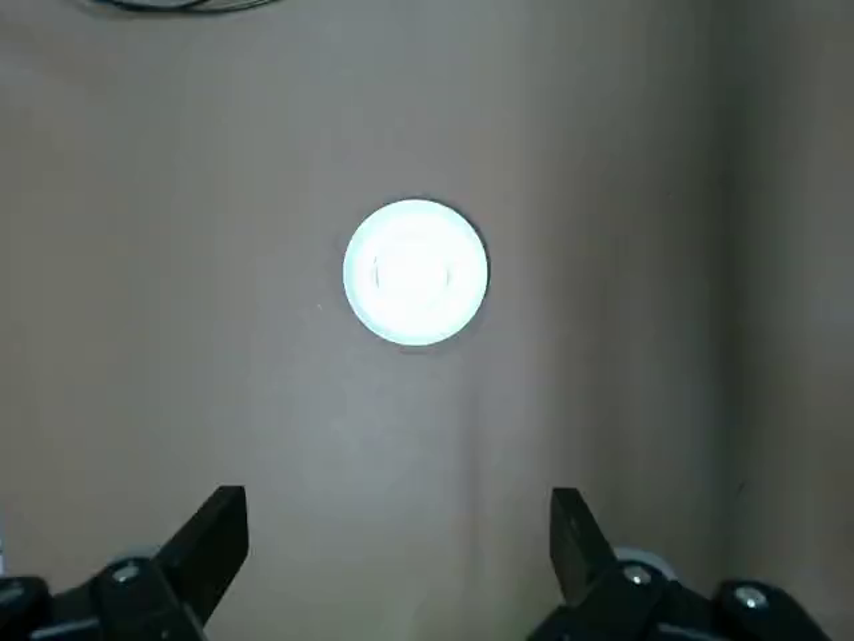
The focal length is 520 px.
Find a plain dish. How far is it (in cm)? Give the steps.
Pixel: (415, 273)
Opposite edges: (363, 220), (466, 323)
Apparent span = sqrt((466 - 363)^2 + (323 - 220)^2) = 146 px
Real span ≈ 18.9 cm
Depth = focal length * real span / apparent span = 520 * 18.9 / 146 = 67.3 cm
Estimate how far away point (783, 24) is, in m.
0.63
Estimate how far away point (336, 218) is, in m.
0.68
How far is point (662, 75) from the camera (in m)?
0.64
